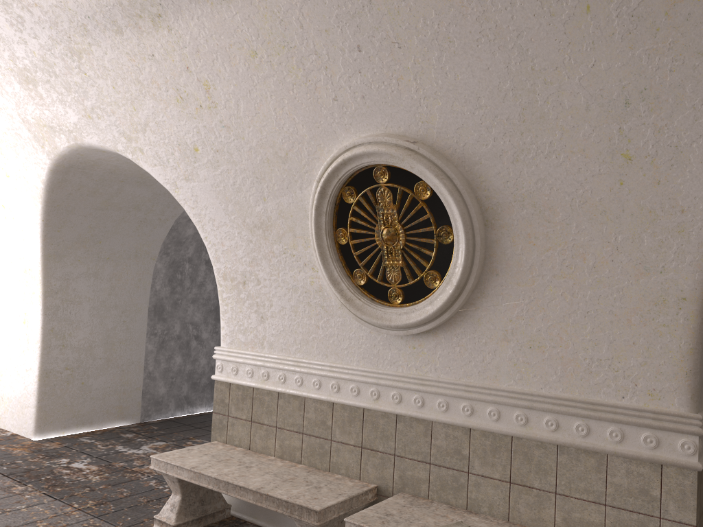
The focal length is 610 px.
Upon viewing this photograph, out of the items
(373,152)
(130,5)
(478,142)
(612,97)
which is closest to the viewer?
(612,97)

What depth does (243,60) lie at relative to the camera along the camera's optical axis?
149 inches

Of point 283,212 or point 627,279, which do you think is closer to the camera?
point 627,279

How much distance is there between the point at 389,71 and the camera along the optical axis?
332 cm

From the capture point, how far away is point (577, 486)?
316 centimetres

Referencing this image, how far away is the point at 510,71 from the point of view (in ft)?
9.80

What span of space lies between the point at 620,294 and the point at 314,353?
2.05 m

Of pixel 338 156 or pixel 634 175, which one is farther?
pixel 338 156

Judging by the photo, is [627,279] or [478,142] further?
[478,142]

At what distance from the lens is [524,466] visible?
3329 millimetres

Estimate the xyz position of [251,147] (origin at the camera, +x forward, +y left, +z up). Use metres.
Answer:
(4.16, 0.68, 0.79)

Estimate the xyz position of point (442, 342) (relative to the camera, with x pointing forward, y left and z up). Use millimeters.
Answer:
(3658, -547, -472)

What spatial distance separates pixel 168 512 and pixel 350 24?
11.1 feet

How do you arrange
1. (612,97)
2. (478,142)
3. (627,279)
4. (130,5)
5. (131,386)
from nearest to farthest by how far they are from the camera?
(612,97), (627,279), (478,142), (130,5), (131,386)

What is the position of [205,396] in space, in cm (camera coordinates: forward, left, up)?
(820, 197, -180)

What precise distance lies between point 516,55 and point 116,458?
5104 millimetres

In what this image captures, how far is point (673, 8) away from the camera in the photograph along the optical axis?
250cm

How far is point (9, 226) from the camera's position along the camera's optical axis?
6.54 metres

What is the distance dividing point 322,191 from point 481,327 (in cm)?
129

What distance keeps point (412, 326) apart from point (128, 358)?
471 centimetres

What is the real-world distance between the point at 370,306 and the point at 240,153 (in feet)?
4.66

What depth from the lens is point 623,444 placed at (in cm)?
305

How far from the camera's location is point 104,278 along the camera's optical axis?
6.92 m
